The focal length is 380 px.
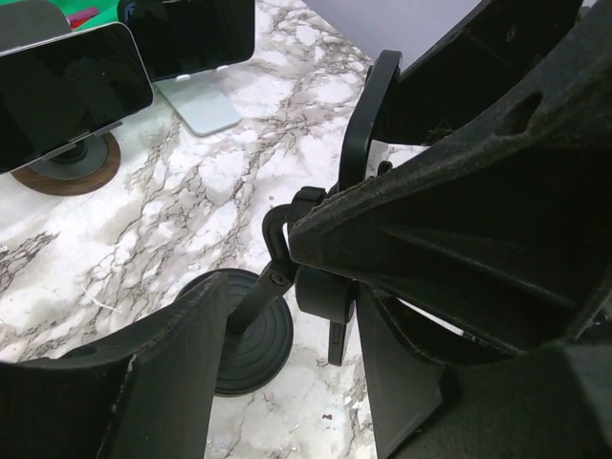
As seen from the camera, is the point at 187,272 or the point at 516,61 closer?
the point at 516,61

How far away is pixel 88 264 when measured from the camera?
317 mm

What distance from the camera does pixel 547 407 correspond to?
0.037 metres

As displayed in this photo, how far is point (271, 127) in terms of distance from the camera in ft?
1.565

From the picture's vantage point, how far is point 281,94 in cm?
51.5

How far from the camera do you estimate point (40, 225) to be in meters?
0.317

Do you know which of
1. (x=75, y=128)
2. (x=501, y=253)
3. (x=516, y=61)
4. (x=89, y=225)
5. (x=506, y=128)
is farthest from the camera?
(x=89, y=225)

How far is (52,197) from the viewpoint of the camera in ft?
1.087

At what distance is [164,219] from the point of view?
0.364m

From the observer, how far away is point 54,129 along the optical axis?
0.933ft

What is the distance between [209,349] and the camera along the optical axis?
0.392ft

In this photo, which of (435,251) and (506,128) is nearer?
(506,128)

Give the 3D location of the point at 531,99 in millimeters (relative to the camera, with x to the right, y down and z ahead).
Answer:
(39, -24, 65)

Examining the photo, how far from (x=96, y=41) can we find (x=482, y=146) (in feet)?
1.070

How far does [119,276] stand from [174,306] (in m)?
0.249

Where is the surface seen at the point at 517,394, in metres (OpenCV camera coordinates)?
(0.023, 0.018, 0.042)

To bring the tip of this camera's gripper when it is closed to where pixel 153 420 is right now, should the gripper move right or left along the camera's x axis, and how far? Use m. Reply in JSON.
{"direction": "left", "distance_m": 0.026}

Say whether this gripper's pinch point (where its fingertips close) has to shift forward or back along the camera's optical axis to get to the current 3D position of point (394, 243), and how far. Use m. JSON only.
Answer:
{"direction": "back", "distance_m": 0.044}

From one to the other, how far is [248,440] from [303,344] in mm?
95

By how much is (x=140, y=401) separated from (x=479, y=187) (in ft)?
0.271

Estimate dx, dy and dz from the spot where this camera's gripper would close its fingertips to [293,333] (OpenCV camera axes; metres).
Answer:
(-0.008, 0.074, 0.203)

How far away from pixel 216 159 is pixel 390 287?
1.141ft

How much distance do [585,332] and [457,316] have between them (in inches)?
1.14

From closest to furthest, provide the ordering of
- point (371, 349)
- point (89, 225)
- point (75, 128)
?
1. point (371, 349)
2. point (75, 128)
3. point (89, 225)

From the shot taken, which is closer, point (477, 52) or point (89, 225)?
point (477, 52)

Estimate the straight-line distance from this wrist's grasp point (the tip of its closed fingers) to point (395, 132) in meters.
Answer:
0.082

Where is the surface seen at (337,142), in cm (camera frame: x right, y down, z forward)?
(3.8, -12.6, 51.4)
